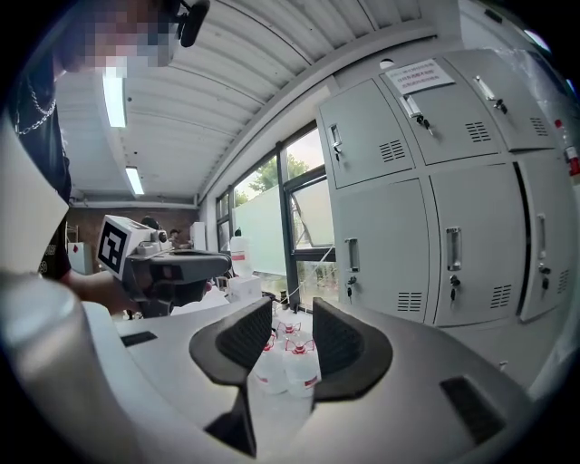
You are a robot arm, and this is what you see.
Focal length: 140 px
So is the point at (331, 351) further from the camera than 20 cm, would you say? No
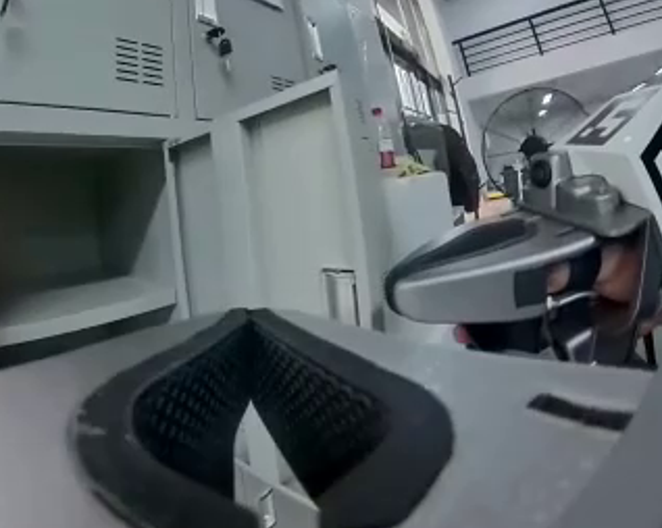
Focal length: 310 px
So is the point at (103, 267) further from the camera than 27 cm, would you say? Yes
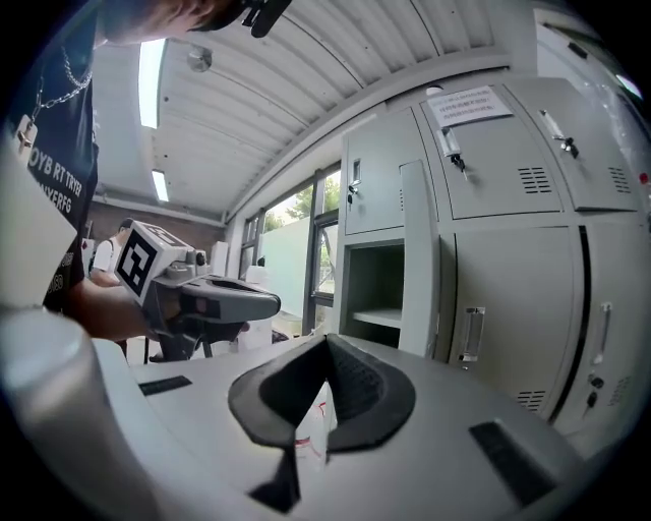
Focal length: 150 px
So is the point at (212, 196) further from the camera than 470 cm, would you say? No
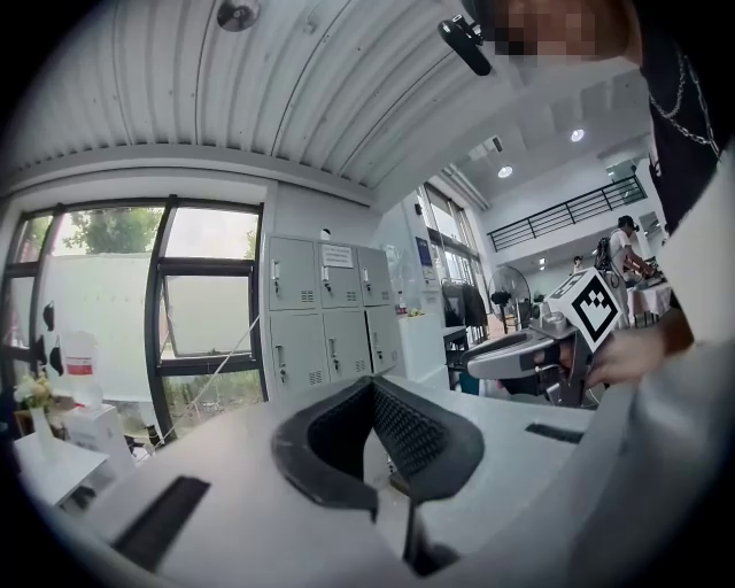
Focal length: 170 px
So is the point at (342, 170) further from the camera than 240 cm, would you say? No
